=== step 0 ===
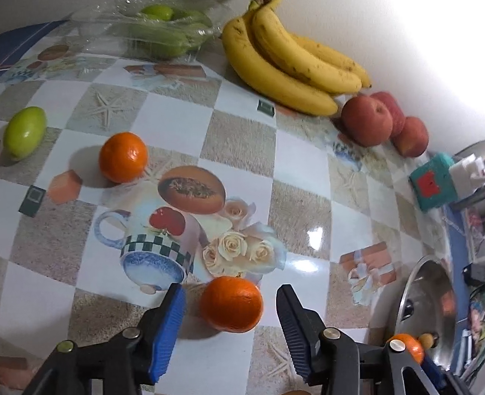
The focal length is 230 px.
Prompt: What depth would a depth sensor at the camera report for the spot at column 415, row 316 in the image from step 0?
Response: 0.216 m

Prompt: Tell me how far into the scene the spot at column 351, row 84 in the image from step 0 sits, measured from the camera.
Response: 0.242 m

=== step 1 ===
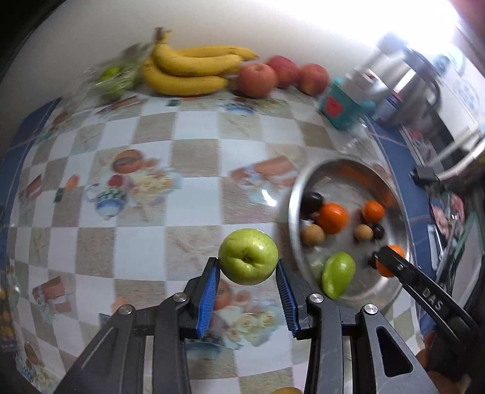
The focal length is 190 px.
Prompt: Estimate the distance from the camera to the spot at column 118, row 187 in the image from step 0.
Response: 0.156 m

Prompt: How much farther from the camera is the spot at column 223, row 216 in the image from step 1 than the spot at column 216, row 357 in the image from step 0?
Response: 0.083 m

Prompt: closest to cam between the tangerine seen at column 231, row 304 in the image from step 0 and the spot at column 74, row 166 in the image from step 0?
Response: the tangerine seen at column 231, row 304 in the image from step 0

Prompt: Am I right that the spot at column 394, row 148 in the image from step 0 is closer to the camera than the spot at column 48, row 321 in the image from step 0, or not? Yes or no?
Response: no

